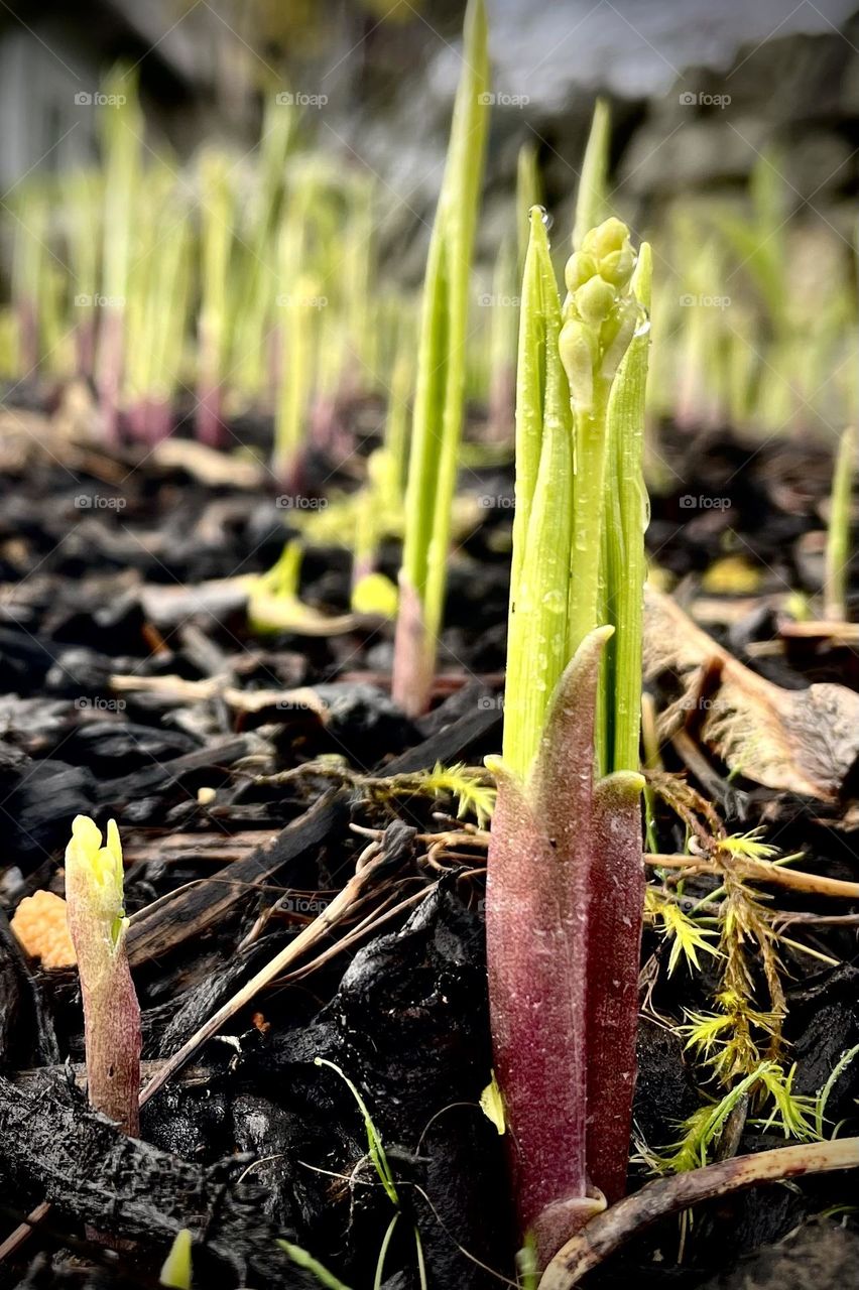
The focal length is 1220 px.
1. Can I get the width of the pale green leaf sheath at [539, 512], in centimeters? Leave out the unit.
0.5
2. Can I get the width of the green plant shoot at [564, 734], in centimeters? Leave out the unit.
1.2
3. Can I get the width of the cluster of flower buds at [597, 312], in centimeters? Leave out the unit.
0.7
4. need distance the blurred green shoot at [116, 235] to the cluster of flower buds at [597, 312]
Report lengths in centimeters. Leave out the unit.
34.9
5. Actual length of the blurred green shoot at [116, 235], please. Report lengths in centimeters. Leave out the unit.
12.9
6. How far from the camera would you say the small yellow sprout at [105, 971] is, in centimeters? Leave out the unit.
12.4
